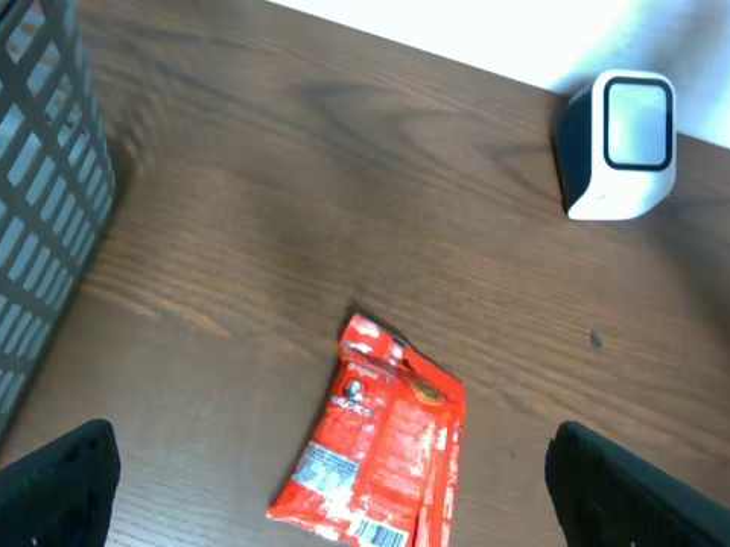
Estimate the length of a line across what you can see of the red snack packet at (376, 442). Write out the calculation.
Physical size ≈ 12.1 cm
Edge pixels: (321, 419), (456, 476)
Size in the image = √((456 − 321)² + (476 − 419)²) = 147 px
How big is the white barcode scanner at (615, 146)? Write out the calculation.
Physical size ≈ 14.0 cm
Edge pixels: (615, 70), (615, 219)
Size in the image = 219 − 70 = 149 px
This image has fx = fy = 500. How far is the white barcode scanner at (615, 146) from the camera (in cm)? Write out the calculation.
Distance = focal length × physical size / size in the image = 500 × 14.0 / 149 = 47.0 cm
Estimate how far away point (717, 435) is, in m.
0.454
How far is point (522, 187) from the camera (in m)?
0.503
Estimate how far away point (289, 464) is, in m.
0.390
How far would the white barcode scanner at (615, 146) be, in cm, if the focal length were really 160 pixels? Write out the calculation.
Distance = focal length × physical size / size in the image = 160 × 14.0 / 149 = 15.0 cm
